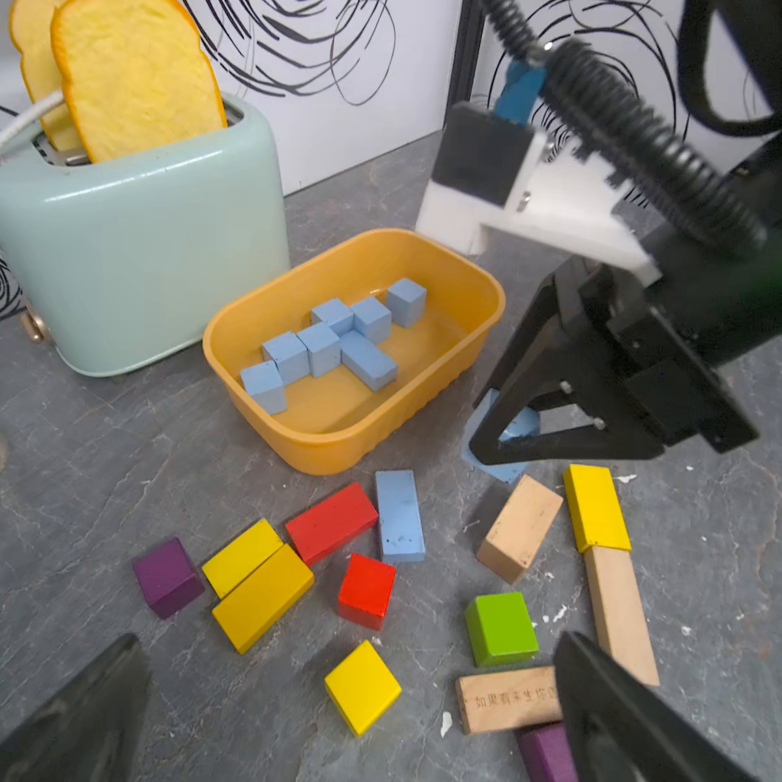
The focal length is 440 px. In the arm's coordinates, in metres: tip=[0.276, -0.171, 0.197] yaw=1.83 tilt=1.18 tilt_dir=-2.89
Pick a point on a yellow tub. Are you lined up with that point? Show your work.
Yellow tub: pixel (337, 446)
Going straight down, the gripper lands at: (342, 734)
Gap right in the picture: about -0.006 m
Gap up in the picture: about 0.142 m
Picture right, in the arm's axes = (cos(yaw), sin(yaw)) = (cos(1.83), sin(1.83)) = (-0.256, 0.967)
Picture up, in the arm's axes = (-sin(yaw), cos(yaw)) = (-0.967, -0.256)
Move = gap right * picture right + gap up * picture up = -0.006 * (-0.256, 0.967) + 0.142 * (-0.967, -0.256) = (-0.136, -0.042) m
Goal = tip + move = (0.276, -0.171) + (-0.136, -0.042) = (0.140, -0.213) m
Distance to move = sqrt((-0.136)^2 + (-0.042)^2) = 0.142 m
Lined up (within 0.02 m)? 0.142 >= 0.02, so no
